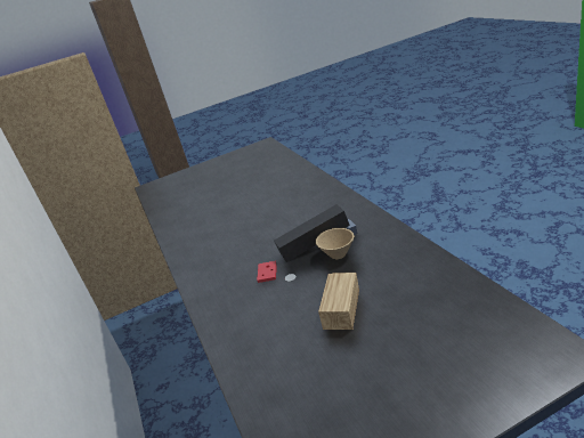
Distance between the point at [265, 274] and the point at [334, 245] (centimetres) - 17.9 cm
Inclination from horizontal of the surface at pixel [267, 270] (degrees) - 0°
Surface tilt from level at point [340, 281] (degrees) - 0°
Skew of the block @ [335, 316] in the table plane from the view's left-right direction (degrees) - 77°
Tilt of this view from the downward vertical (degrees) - 61°
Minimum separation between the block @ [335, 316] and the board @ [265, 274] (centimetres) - 14.8 cm
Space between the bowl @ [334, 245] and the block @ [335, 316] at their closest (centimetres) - 8.8 cm
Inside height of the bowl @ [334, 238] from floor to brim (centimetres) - 4.1 cm
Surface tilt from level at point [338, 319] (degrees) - 90°
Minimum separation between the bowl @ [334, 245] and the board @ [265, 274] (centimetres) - 11.2 cm
